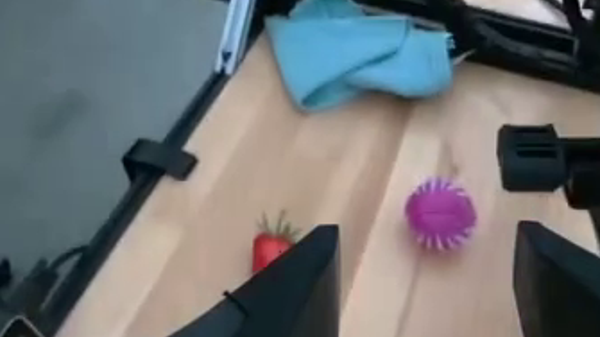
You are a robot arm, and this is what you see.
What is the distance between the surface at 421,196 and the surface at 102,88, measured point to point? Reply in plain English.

Best guess: 145 centimeters.

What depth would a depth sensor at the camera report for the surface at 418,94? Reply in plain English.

Somewhere near 54 centimeters.

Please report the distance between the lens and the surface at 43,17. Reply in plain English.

Around 194 centimeters.

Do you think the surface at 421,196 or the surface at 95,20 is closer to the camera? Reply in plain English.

The surface at 421,196 is closer to the camera.

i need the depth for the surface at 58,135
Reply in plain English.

Depth: 160 centimeters.

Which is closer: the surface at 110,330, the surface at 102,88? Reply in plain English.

The surface at 110,330 is closest.

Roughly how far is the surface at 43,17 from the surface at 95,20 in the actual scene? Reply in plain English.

~17 centimeters

